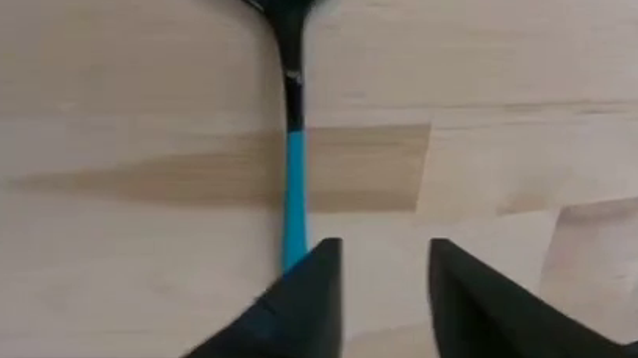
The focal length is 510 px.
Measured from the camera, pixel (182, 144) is 14 cm away.
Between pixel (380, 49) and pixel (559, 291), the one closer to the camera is pixel (380, 49).
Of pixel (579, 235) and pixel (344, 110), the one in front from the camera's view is pixel (344, 110).
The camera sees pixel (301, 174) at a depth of 16 cm.
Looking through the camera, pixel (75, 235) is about 14 cm away.
